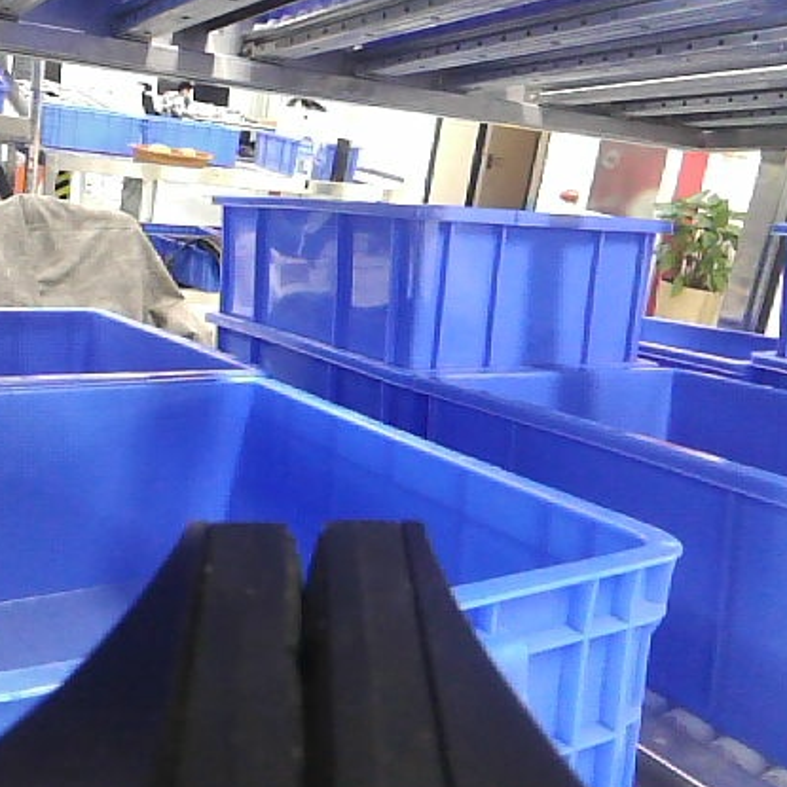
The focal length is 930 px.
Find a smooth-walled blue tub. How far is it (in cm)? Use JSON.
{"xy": [402, 285], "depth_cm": 85.4}
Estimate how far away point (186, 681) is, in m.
0.08
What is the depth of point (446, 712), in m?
0.08
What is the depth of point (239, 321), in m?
1.12
